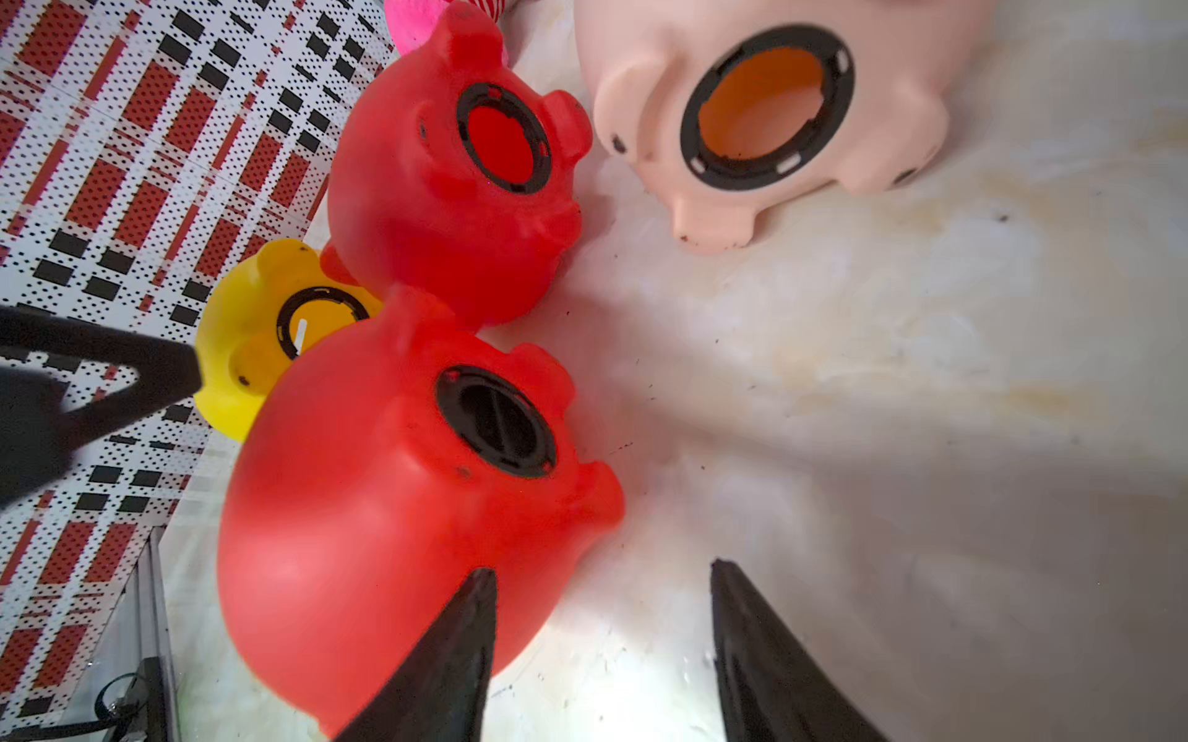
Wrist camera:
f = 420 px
How big is the round black plug along its longest side? Answer in millimeters. A rough figure will do. Don't use digits.
=> forty-one millimetres
What depth would a depth sensor at the camera report for the round black plug? Answer in millimeters. A rough figure will do. Don't use digits.
=> one hundred twenty millimetres
